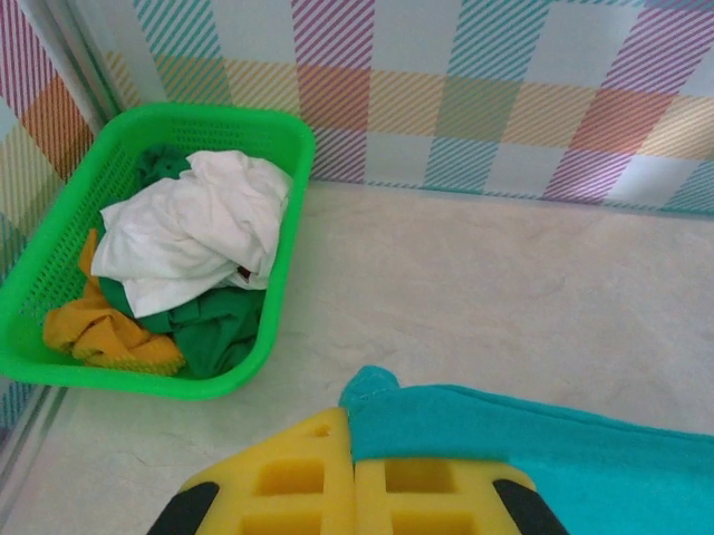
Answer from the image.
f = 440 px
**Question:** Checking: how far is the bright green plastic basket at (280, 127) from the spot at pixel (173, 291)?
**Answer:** Just about 25.2 centimeters.

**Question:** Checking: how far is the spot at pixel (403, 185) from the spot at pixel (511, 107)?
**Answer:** Just about 18.3 centimeters.

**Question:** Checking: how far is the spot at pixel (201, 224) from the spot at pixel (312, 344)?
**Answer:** Just about 17.9 centimeters.

